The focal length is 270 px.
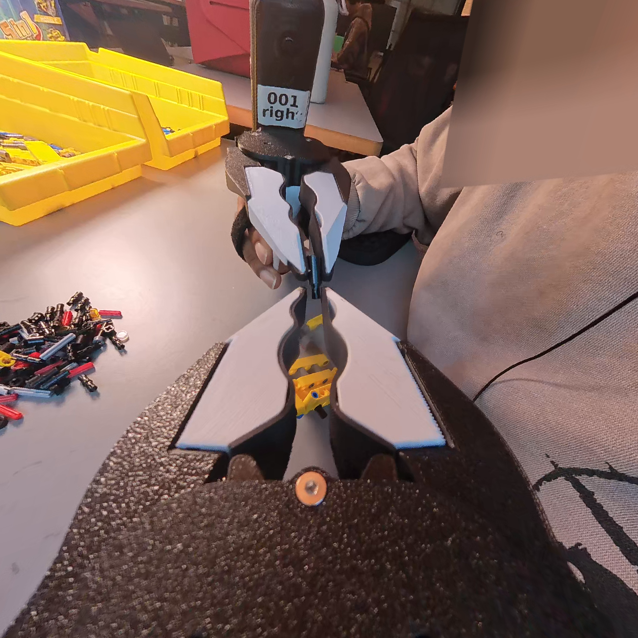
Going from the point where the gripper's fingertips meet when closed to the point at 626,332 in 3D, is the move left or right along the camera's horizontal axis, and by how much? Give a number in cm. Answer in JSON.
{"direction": "right", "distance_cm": 15.2}

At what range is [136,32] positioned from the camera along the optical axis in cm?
67.2

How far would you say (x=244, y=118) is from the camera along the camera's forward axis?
1.878 ft

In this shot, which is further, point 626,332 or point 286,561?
point 626,332

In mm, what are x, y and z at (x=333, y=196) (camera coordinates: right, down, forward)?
(10, -84, 185)

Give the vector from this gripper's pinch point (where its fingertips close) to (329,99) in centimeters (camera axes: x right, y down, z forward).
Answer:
(3.4, -70.0, 71.8)

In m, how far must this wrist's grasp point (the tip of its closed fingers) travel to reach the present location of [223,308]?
0.15

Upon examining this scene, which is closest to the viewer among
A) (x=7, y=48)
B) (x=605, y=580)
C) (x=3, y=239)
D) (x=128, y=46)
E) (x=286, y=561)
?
(x=286, y=561)

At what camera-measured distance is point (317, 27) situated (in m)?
0.17

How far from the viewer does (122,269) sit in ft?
0.90

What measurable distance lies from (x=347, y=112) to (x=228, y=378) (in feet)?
3.08

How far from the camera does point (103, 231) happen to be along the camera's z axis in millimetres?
310

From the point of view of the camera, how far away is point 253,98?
0.678 ft

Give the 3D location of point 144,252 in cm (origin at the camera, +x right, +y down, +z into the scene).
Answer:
(-19.5, -7.5, 29.9)

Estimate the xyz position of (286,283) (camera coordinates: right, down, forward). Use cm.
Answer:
(-3.7, -4.1, 31.1)

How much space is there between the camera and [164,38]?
2311 mm

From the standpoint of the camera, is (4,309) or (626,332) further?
(4,309)

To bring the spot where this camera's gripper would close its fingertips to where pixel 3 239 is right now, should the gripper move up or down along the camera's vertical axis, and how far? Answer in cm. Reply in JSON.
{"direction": "up", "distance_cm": 6.6}

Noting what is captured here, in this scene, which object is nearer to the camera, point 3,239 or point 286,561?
point 286,561

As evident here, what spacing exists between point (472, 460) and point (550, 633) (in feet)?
0.09

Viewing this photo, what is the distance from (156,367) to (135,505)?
183 mm

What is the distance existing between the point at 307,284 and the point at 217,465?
0.881ft

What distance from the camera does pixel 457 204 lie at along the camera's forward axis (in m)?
0.27

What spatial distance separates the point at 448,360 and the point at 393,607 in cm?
21.4

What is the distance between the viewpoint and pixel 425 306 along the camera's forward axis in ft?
0.86

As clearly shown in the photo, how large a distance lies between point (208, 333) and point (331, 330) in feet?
0.56

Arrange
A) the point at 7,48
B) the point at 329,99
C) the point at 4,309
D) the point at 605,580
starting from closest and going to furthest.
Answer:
1. the point at 605,580
2. the point at 4,309
3. the point at 7,48
4. the point at 329,99
